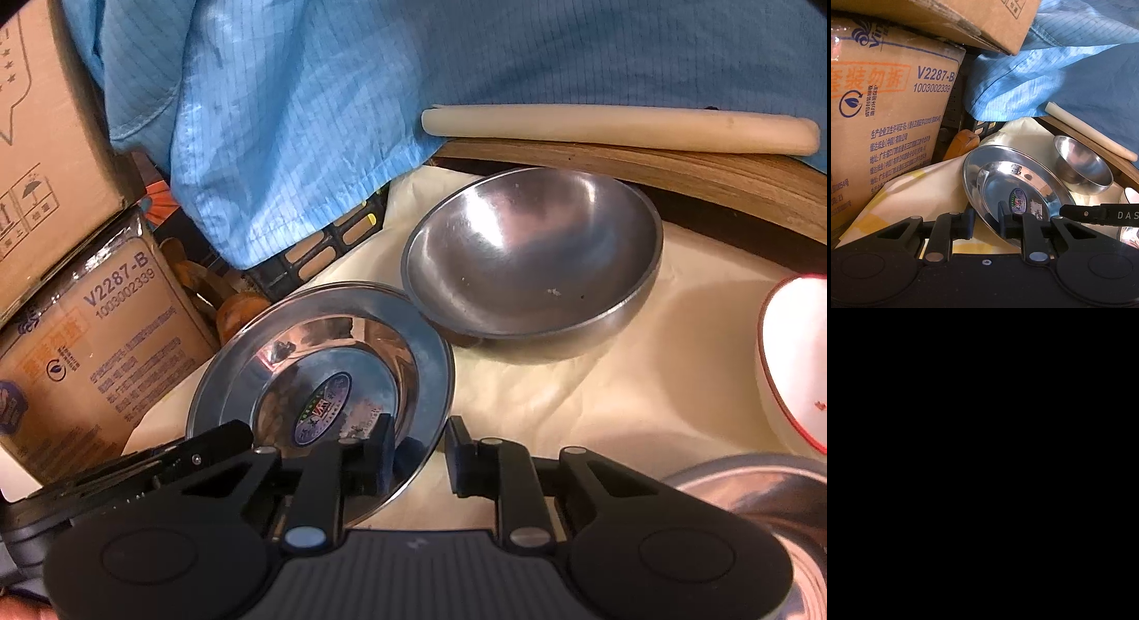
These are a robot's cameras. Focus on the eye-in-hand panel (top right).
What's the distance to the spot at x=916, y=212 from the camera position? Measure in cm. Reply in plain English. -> The spot at x=916, y=212 appears at a camera distance of 12.2 centimetres.
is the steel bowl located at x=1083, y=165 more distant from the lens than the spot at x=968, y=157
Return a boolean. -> true
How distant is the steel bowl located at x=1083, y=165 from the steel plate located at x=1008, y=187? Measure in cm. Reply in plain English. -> The straight-line distance between the steel plate located at x=1008, y=187 and the steel bowl located at x=1083, y=165 is 16.3 centimetres.
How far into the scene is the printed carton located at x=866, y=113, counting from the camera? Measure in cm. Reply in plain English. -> Along the camera's viewing axis, the printed carton located at x=866, y=113 is 8.9 centimetres out.
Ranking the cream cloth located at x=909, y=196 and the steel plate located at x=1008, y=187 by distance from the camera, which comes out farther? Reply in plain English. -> Comparing the steel plate located at x=1008, y=187 and the cream cloth located at x=909, y=196, the more distant object is the steel plate.
